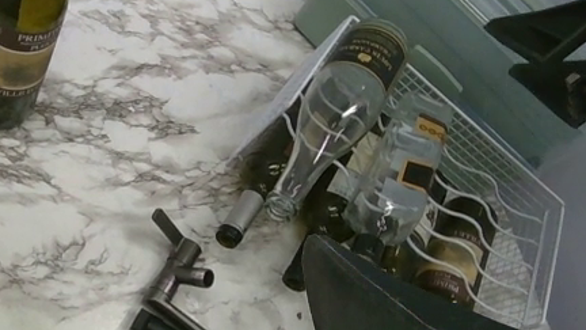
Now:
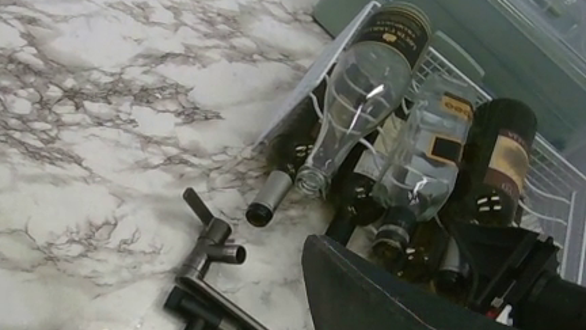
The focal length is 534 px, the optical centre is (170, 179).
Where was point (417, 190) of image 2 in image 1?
[386, 216]
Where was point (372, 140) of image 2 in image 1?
[345, 161]
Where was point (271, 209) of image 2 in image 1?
[241, 231]
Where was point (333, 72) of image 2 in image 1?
[307, 91]
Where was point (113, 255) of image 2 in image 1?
[80, 277]
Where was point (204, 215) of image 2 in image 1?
[173, 235]
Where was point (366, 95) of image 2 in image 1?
[341, 114]
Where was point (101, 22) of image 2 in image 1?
[74, 32]
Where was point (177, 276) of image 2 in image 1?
[144, 298]
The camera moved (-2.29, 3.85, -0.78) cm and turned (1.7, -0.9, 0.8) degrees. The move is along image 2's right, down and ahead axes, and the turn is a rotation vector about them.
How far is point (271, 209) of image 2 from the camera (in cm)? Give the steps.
Match in image 1: (241, 231)
Lens distortion: small
With the camera's turn undone = (241, 231) rotated by (-1.7, 0.9, -0.8) degrees = (251, 246)
Disparity in y = 246 - 209 = 37 px
Pixels from centre = 246 - 179 = 67 px
Depth = (focal length * move down - pixels from centre * move ahead) / disparity = (534 * 3.85 - 67 * (-0.78)) / 37 = (2055.9 - (-52.26)) / 37 = 2108.16 / 37 = 57.0 cm
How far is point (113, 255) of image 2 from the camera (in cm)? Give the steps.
Match in image 1: (80, 277)
Lens distortion: small
With the camera's turn undone = (80, 277) rotated by (-1.7, 0.9, -0.8) degrees = (90, 294)
Disparity in y = 294 - 255 = 39 px
Pixels from centre = 294 - 179 = 115 px
Depth = (focal length * move down - pixels from centre * move ahead) / disparity = (534 * 3.85 - 115 * (-0.78)) / 39 = (2055.9 - (-89.7)) / 39 = 2145.6 / 39 = 55.0 cm
